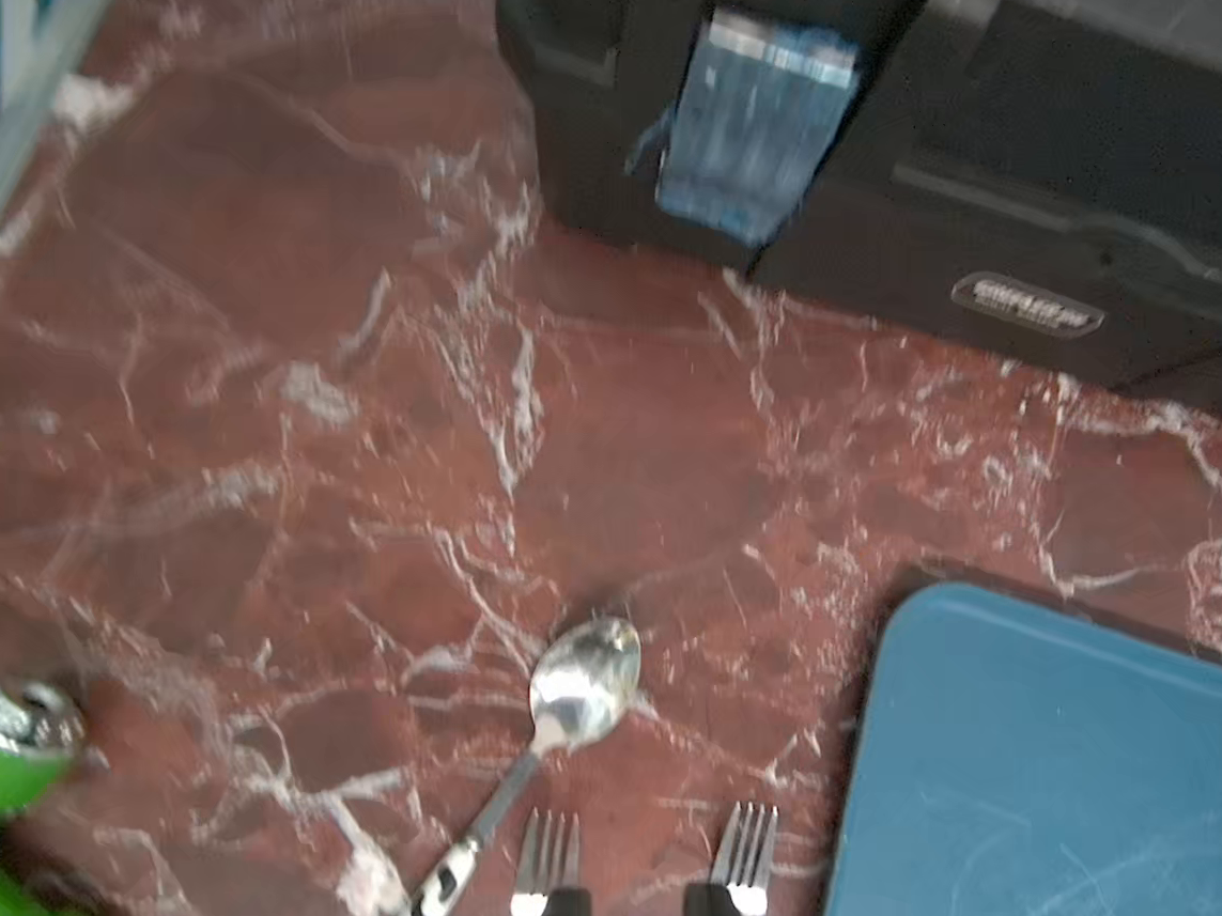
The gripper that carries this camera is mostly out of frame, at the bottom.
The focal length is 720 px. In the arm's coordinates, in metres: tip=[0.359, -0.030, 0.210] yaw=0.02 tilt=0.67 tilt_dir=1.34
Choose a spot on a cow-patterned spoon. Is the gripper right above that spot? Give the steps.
Cow-patterned spoon: pixel (584, 681)
Spot straight below the gripper: (544, 741)
Gap right in the picture ≈ 0.014 m
Gap up in the picture ≈ 0.021 m
Picture right, in the arm's axes = (cos(yaw), sin(yaw)) = (cos(0.02), sin(0.02)) = (1.000, 0.020)
Picture up, in the arm's axes = (-sin(yaw), cos(yaw)) = (-0.020, 1.000)
Move = gap right × picture right + gap up × picture up = 0.014 × (1.000, 0.020) + 0.021 × (-0.020, 1.000) = (0.014, 0.021) m
Goal = tip + move = (0.359, -0.030) + (0.014, 0.021) = (0.373, -0.009) m
Distance to move = √(0.014² + 0.021²) = 0.025 m
Lined up (within 0.02 m)? 0.025 ≥ 0.02, so no
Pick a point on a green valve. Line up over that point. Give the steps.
Green valve: pixel (6, 739)
Spot straight below the gripper: (544, 741)
Gap right in the picture ≈ -0.171 m
Gap up in the picture ≈ 0.006 m
Picture right, in the arm's axes = (cos(yaw), sin(yaw)) = (cos(0.02), sin(0.02)) = (1.000, 0.020)
Picture up, in the arm's axes = (-sin(yaw), cos(yaw)) = (-0.020, 1.000)
Move = gap right × picture right + gap up × picture up = -0.171 × (1.000, 0.020) + 0.006 × (-0.020, 1.000) = (-0.171, 0.003) m
Goal = tip + move = (0.359, -0.030) + (-0.171, 0.003) = (0.188, -0.027) m
Distance to move = √((-0.171)² + 0.003²) = 0.171 m
Lined up to begin with (within 0.02 m)? 0.171 ≥ 0.02, so no
